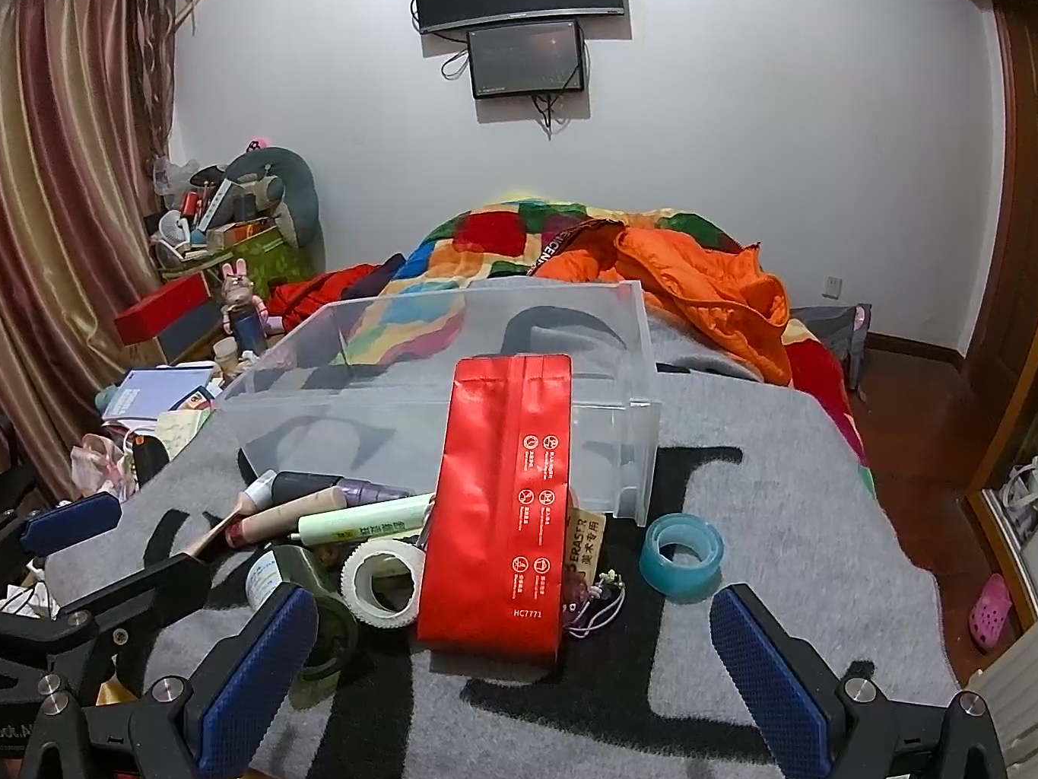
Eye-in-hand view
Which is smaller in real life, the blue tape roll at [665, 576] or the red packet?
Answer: The blue tape roll
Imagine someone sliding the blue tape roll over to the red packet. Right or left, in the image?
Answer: Left
